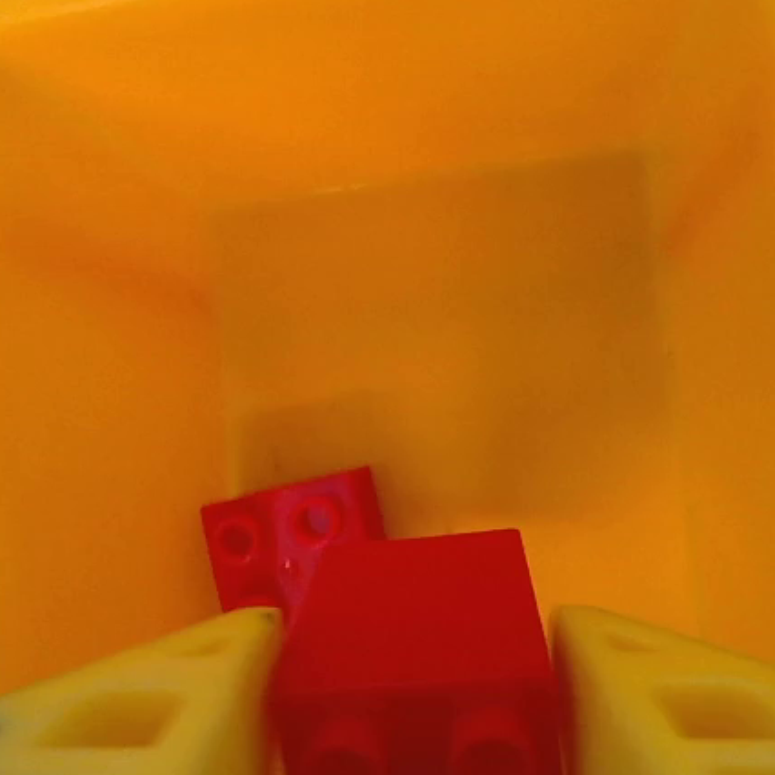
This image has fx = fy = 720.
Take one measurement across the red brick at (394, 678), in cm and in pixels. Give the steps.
Actual size ~ 2.9 cm
Edge pixels: (273, 687), (549, 668)
Size in pixels = sqrt((549 - 273)**2 + (687 - 668)**2) = 277 px
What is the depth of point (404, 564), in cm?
10.0
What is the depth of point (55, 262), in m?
0.122
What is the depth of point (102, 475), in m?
0.127
